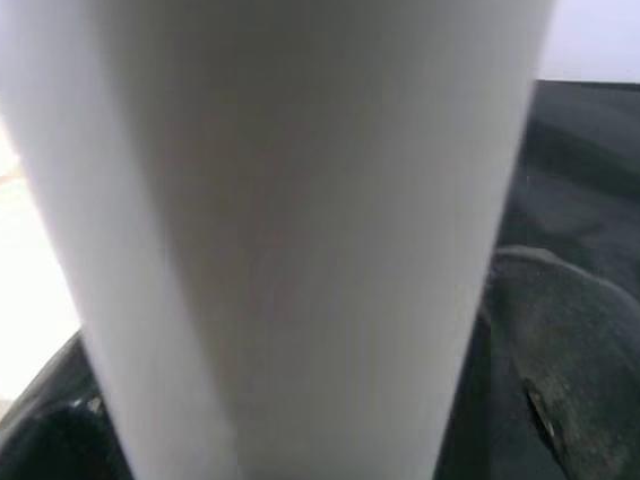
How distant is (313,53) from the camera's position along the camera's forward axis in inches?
3.13

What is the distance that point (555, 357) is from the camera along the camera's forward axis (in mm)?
64

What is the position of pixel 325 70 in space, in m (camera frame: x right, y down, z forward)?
(0.001, -0.031, 0.082)

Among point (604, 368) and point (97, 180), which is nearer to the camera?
point (604, 368)

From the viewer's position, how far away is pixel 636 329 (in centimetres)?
6.7

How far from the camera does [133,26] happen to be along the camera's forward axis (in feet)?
0.233

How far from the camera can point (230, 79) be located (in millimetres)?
66

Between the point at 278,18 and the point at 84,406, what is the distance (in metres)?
0.071

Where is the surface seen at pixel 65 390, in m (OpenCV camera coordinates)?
(-0.035, 0.021, 0.063)

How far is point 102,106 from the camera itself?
8.5 centimetres

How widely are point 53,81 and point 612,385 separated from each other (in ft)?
0.389

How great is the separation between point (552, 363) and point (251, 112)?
0.180 ft

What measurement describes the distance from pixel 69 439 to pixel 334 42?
7.2 cm

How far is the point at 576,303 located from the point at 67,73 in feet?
0.344

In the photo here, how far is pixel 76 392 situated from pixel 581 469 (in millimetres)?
74

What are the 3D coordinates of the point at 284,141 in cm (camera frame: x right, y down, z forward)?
(-0.6, -1.6, 7.2)

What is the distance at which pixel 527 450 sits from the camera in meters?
0.070

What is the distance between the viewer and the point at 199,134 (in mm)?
65

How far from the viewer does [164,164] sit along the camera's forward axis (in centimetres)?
7.2
